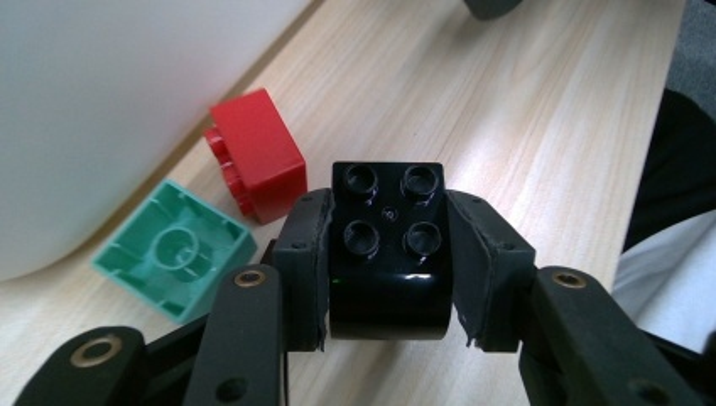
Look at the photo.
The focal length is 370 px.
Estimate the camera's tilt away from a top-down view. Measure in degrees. 23 deg
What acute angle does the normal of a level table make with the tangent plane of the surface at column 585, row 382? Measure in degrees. 8 deg
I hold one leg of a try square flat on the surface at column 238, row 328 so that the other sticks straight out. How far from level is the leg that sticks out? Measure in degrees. 44 deg
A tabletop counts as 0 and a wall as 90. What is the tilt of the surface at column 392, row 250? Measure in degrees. 12 deg
